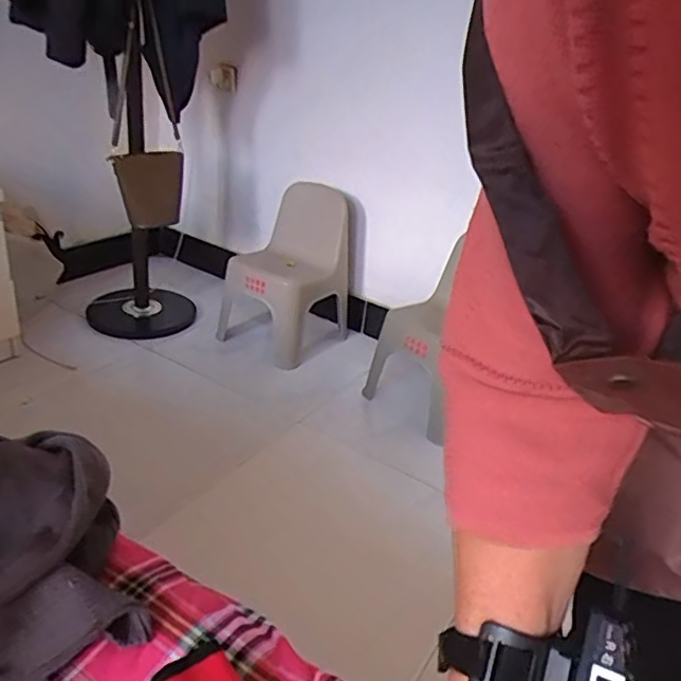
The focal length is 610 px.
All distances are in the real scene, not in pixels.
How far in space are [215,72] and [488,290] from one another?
1989mm

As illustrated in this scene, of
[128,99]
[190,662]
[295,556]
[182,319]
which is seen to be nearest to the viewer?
[190,662]

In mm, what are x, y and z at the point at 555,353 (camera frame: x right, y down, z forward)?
(90, 6, 257)

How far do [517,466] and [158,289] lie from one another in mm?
1914

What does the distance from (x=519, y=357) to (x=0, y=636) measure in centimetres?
46.2

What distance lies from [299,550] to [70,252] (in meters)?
1.25

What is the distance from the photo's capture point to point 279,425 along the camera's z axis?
1635mm

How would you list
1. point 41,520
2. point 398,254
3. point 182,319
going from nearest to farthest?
1. point 41,520
2. point 182,319
3. point 398,254

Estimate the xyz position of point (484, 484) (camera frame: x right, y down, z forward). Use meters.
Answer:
(0.080, 0.080, 0.339)

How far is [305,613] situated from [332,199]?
1185mm

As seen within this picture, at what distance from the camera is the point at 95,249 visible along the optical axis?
2.21 m

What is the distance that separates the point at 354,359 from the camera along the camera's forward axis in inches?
76.97

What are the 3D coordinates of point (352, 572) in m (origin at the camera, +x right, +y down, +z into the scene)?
(0.031, 0.586, 1.546)

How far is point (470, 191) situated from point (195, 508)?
6.469 ft

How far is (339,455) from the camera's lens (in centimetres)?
164.6

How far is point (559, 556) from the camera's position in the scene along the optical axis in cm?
33.6

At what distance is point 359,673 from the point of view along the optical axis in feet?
4.62

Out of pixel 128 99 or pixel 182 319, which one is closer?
pixel 128 99

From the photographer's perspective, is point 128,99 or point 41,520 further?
point 128,99

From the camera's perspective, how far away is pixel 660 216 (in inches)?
9.08

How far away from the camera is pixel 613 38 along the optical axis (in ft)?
0.66

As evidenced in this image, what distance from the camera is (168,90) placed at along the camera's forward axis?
184.5 cm

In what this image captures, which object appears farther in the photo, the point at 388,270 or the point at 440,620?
the point at 388,270
